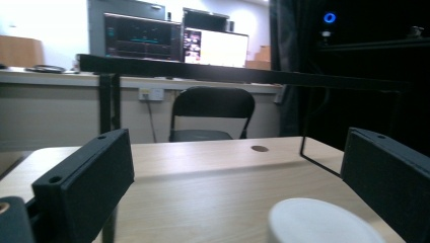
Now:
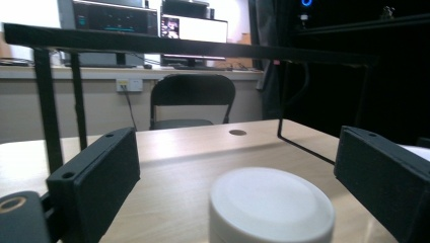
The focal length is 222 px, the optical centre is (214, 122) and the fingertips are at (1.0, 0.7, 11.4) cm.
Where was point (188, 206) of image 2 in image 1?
[203, 224]
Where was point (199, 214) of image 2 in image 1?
[216, 232]
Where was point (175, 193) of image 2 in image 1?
[192, 210]
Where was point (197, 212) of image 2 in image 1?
[213, 230]
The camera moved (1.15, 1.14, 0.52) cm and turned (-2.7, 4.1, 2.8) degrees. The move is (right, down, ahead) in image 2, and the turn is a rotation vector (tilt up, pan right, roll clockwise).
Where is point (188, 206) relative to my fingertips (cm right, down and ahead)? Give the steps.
Match in image 1: (203, 224)
Lens distortion: small
Without the rotation = (203, 224) rotated by (2.7, -4.1, -2.8) degrees = (192, 213)
Shift in y = 213 − 206 = 7 px, too small to triangulate
Depth ≈ 30.3 cm
Right of the camera ≈ -3.7 cm
Down from the camera ≈ 11.6 cm
From the fingertips = (right, down, depth) − fingertips = (-3.7, 11.6, 30.3) − (1.0, 0.7, 11.4) = (-4.7, 10.9, 18.9) cm
Between the fingers? no
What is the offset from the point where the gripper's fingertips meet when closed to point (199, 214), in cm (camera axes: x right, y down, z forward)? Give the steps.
Match in image 1: (216, 232)
Lens distortion: small
Without the rotation = (216, 232) rotated by (2.7, -4.1, -2.8) degrees = (205, 220)
Shift in x = 205 − 199 = 6 px, too small to triangulate
Depth ≈ 28.7 cm
Right of the camera = (x − centre x) × depth ÷ focal length = (199 − 214) × 28.7 ÷ 222 = -1.9 cm
Down from the camera = (y − centre y) × depth ÷ focal length = (214 − 122) × 28.7 ÷ 222 = 11.9 cm
From the fingertips = (right, down, depth) − fingertips = (-1.9, 11.9, 28.7) − (1.0, 0.7, 11.4) = (-2.9, 11.2, 17.3) cm
Between the fingers? no
